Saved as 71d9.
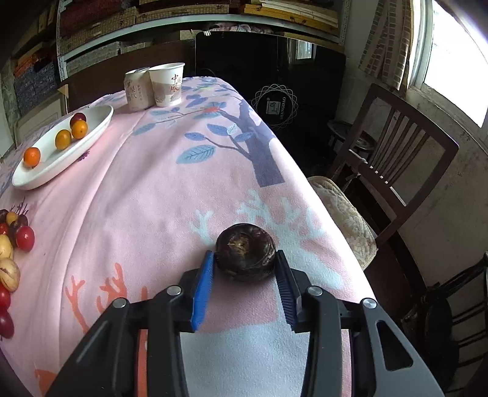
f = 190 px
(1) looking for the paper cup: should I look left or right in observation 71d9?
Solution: Left
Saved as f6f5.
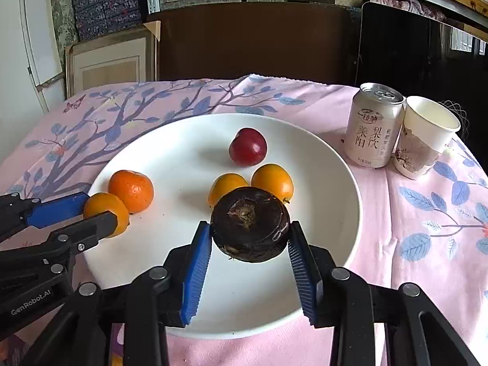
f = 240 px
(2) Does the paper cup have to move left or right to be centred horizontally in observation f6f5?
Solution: Left
